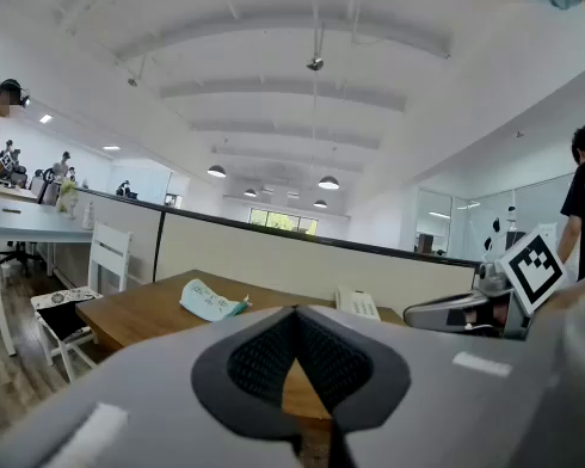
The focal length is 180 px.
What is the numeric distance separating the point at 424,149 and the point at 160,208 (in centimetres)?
350.1

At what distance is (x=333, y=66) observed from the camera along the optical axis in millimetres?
2316

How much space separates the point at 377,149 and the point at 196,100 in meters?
4.619

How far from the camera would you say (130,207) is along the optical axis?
0.910m

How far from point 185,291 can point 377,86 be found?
157.31 inches

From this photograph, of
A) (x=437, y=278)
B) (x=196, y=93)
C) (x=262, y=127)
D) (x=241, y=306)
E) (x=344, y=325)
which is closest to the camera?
(x=344, y=325)

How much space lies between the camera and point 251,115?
12.319ft

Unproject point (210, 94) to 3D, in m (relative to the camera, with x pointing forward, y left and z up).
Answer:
(3.050, 1.797, 2.969)

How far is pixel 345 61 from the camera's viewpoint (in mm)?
2168

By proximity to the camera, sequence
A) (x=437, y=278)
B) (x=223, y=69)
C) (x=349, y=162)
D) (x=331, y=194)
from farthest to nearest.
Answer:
1. (x=331, y=194)
2. (x=349, y=162)
3. (x=223, y=69)
4. (x=437, y=278)

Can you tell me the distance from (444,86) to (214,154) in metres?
6.061

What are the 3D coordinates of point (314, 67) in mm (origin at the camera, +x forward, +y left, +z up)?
(1594, -250, 1939)

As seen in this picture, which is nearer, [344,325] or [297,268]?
[344,325]

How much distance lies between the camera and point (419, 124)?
7.983 feet

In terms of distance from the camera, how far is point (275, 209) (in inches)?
227.92

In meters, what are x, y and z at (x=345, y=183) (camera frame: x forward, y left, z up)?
(5.652, -1.761, 1.674)

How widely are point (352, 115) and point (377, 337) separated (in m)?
4.388

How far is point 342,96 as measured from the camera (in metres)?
2.916

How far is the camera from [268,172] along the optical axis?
5.813m

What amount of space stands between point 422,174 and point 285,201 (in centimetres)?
405.8

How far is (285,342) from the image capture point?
0.319ft

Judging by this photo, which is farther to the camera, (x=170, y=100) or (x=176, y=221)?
(x=170, y=100)
